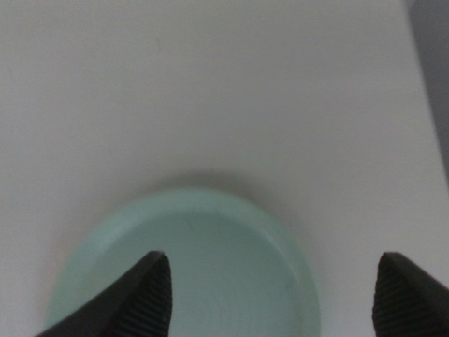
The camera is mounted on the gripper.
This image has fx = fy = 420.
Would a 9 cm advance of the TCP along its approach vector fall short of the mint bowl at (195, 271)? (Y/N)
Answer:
Y
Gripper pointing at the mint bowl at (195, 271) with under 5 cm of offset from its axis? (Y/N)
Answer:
N
